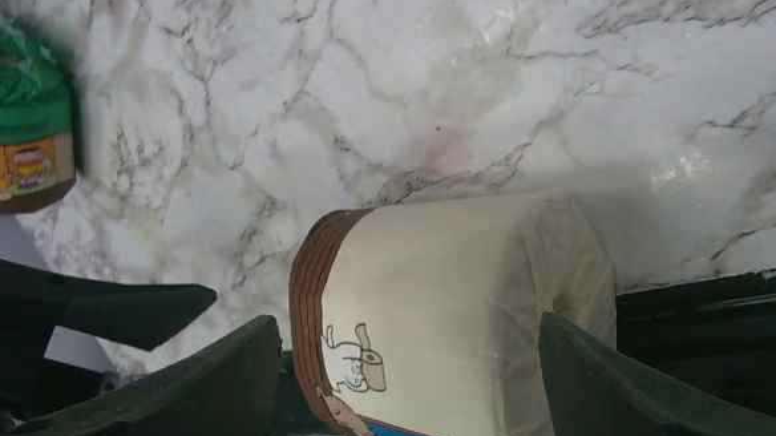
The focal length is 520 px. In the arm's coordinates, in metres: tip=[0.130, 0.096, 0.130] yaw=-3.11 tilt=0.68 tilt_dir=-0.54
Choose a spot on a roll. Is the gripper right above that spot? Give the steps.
Roll: pixel (420, 303)
Spot straight below the gripper: (476, 262)
Error right in the image ≈ -0.016 m
Error up in the image ≈ -0.017 m
Image right, in the arm's axes = (cos(yaw), sin(yaw)) = (cos(-3.11), sin(-3.11)) = (-1.000, -0.032)
Image up, in the arm's axes = (-sin(yaw), cos(yaw)) = (0.032, -1.000)
Move = error right × image right + error up × image up = -0.016 × (-1.000, -0.032) + (-0.017) × (0.032, -1.000) = (0.015, 0.018) m
Target = tip + move = (0.130, 0.096) + (0.015, 0.018) = (0.145, 0.114) m
Length of the move = √(0.015² + 0.018²) = 0.023 m
Lined up (within 0.02 m)? 0.023 ≥ 0.02, so no
